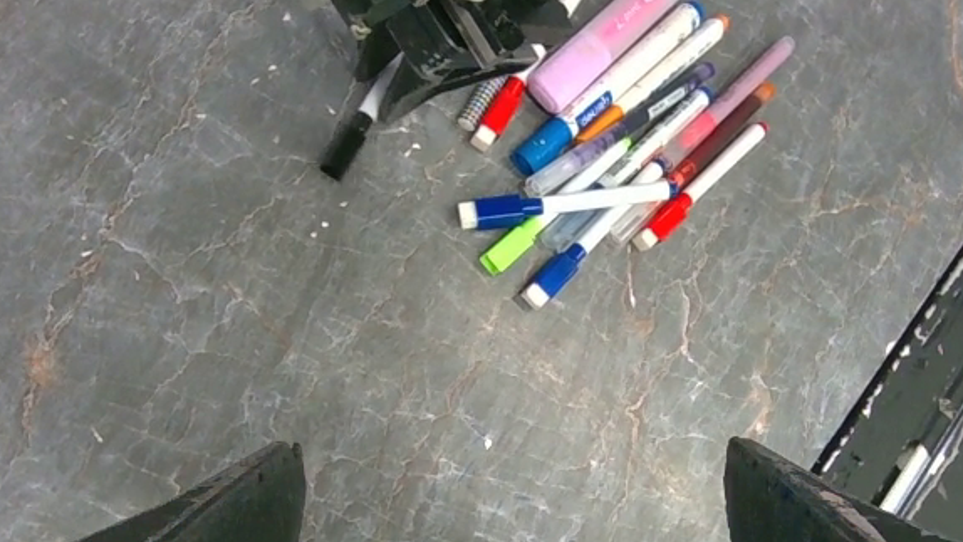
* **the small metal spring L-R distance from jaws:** 1.8 cm to the left
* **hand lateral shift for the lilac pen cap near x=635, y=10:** 6.6 cm to the right
